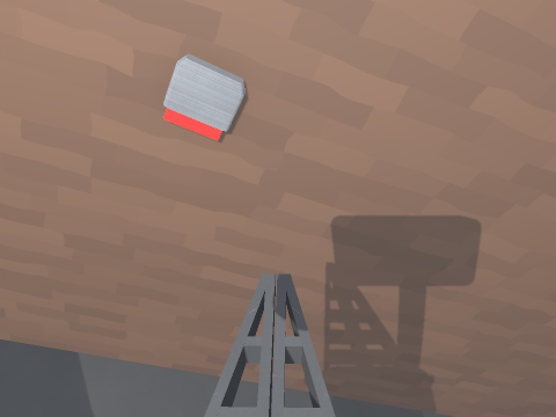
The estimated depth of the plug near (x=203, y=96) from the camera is 226 mm.
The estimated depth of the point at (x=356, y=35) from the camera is 208 mm.
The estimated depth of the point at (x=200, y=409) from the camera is 609 mm.
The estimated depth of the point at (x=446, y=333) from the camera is 405 mm.
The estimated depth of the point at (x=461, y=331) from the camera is 403 mm.
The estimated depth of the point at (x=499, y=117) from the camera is 237 mm.
